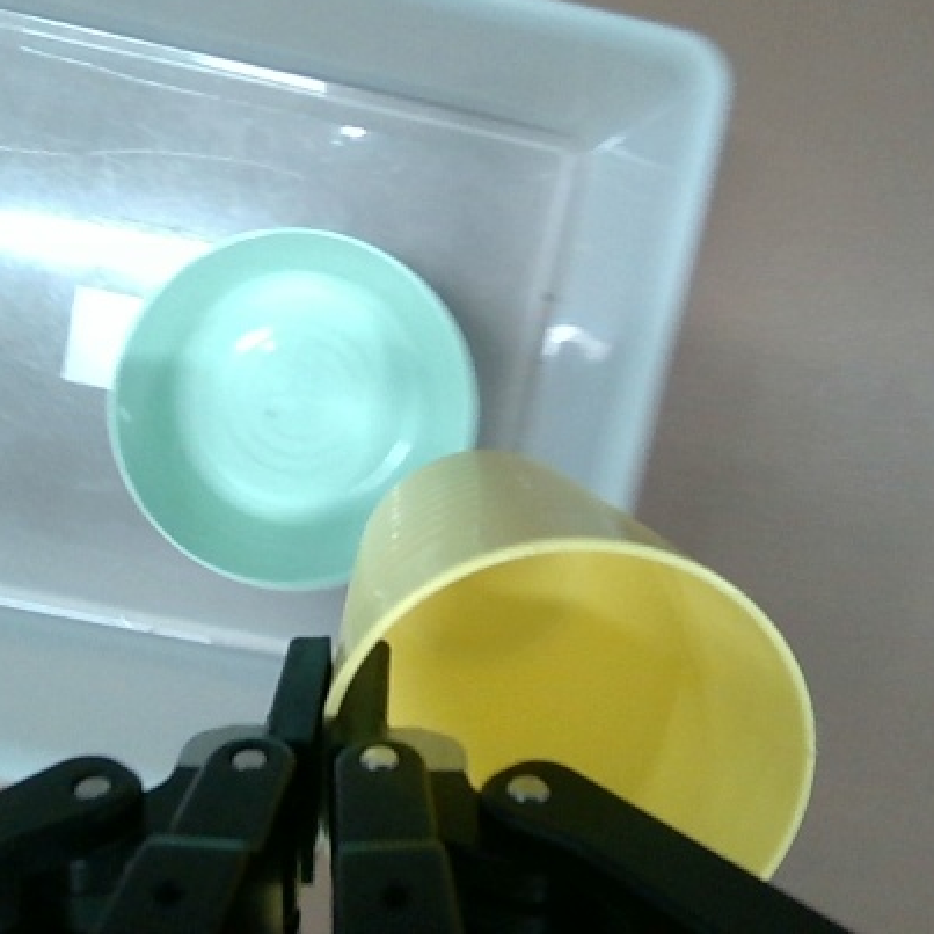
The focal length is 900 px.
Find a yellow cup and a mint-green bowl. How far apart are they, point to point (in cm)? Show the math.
Yellow cup: pixel (552, 631), depth ≈ 20.9 cm
Mint-green bowl: pixel (295, 371), depth ≈ 34.1 cm
Gap across the image ≈ 9.7 cm
Depth gap = 34.1 − 20.9 = 13.2 cm
Distance = √(gap across the image² + depth gap²) = √(9.7² + 13.2²) = 16.4 cm
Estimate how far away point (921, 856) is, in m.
0.374
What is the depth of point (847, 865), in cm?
37.2
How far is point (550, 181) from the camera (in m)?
0.339
